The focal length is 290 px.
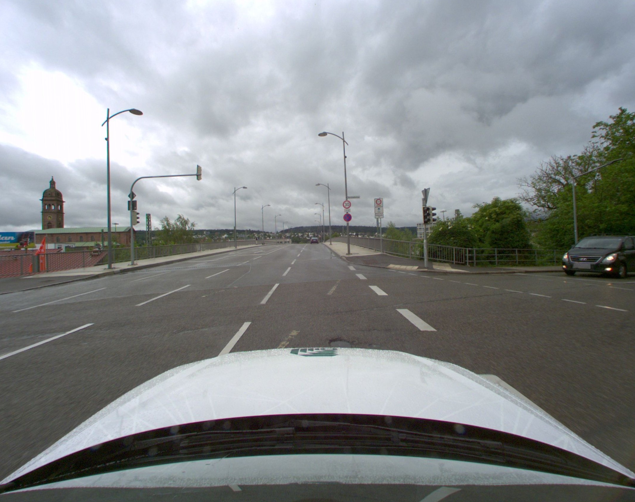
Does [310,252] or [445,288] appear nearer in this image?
[445,288]

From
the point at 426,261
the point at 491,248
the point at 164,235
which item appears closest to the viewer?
the point at 426,261

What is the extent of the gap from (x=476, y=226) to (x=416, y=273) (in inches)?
316

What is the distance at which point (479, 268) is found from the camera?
49.5 feet

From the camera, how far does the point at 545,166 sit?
33668 mm

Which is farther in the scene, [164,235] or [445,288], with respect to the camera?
[164,235]

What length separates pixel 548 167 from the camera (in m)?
33.5

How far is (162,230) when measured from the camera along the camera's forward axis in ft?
156

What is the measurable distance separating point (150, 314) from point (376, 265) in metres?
11.3

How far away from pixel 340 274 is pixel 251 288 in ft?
14.2

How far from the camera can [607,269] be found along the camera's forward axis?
41.4 feet

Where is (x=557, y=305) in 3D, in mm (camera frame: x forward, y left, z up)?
(6779, -5462, -1216)

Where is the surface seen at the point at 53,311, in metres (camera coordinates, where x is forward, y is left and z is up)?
(6.74, 6.32, -1.42)

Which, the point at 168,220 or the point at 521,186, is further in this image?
the point at 168,220

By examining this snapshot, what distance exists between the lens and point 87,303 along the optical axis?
24.9 ft

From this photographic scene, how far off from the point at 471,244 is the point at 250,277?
13.7 m

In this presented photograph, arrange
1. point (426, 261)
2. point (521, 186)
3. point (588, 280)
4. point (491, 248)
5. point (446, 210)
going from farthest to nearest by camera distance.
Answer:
1. point (446, 210)
2. point (521, 186)
3. point (491, 248)
4. point (426, 261)
5. point (588, 280)

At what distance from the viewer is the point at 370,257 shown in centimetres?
1836

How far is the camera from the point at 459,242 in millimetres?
17491

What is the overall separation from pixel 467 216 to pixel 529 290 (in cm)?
1375

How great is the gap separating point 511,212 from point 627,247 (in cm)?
687

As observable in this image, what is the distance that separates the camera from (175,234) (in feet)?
146

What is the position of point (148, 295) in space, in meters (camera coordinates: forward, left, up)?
(8.27, 4.93, -1.27)
